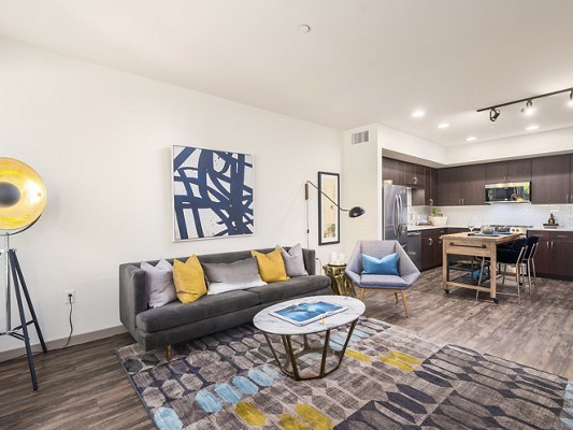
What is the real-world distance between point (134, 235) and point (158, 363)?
140 cm

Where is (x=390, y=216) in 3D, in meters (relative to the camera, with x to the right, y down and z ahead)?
(1.90, 0.03, 5.43)

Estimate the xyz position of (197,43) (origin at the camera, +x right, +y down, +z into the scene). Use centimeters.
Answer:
(-81, -155, 271)

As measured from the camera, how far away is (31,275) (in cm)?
273

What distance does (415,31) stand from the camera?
2.54m

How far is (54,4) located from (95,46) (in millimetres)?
559

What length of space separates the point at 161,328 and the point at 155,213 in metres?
1.39

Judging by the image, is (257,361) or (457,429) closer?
(457,429)

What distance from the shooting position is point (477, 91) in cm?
380

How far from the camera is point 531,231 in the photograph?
19.4 ft

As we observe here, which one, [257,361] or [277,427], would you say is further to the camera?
[257,361]

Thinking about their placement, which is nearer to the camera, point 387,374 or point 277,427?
point 277,427

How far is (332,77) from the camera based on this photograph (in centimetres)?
342

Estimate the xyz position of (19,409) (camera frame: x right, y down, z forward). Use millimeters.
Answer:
(-1802, 1312, 2013)

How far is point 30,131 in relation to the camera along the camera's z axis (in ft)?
8.98

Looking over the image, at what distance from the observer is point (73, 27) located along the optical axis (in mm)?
2474

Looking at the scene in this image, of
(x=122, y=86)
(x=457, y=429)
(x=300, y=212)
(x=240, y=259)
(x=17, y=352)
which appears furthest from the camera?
(x=300, y=212)

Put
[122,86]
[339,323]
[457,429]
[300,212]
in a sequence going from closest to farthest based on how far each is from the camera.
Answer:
1. [457,429]
2. [339,323]
3. [122,86]
4. [300,212]

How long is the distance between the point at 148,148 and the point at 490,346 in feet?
13.4

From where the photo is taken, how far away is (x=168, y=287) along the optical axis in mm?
2956

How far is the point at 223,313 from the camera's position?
9.69 feet

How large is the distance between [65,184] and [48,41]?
50.5 inches

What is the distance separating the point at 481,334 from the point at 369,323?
1.13m
